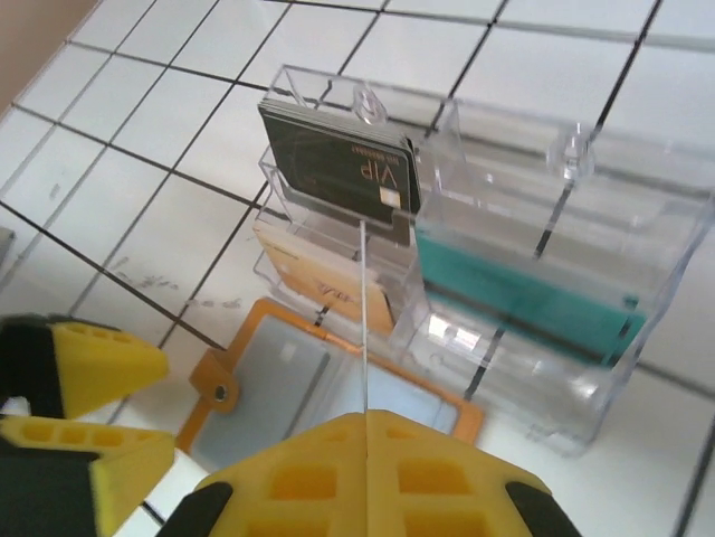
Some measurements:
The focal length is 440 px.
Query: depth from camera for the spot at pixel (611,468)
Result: around 19.7 cm
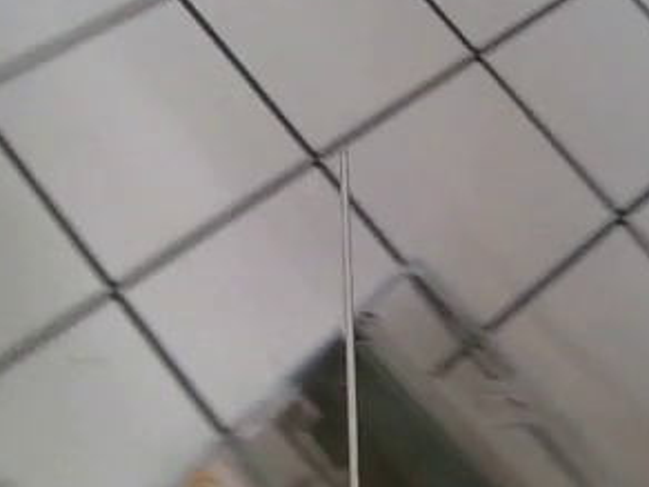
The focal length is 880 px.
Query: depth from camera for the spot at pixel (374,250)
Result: around 35.7 cm
